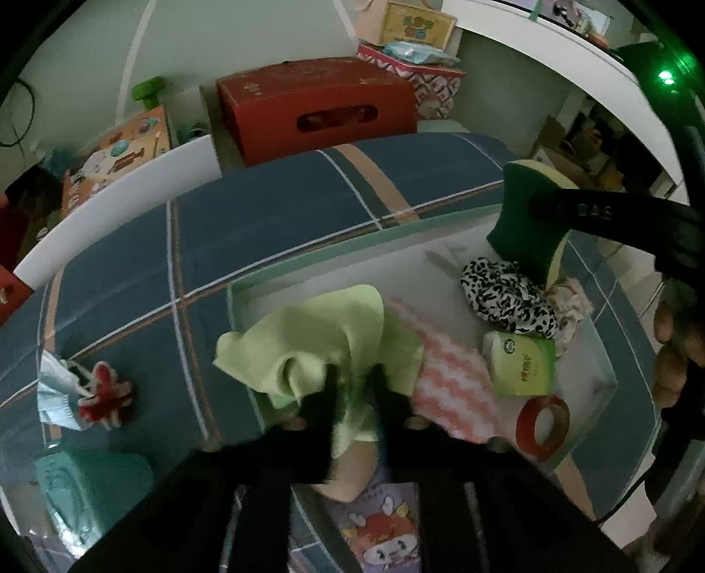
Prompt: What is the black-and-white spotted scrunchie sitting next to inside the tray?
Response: It is next to a green and yellow sponge.

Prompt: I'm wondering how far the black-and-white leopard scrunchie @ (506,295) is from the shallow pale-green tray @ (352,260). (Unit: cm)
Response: 12.5

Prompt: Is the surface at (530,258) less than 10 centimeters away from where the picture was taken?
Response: no

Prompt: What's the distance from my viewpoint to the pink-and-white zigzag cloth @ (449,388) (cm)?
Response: 15.4

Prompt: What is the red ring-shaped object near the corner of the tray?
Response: It looks like a roll of red tape.

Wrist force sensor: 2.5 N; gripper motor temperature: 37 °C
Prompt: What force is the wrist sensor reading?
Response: The wrist force sensor reads 2.5 N.

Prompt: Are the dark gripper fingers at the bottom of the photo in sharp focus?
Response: No, the gripper fingers look blurry.

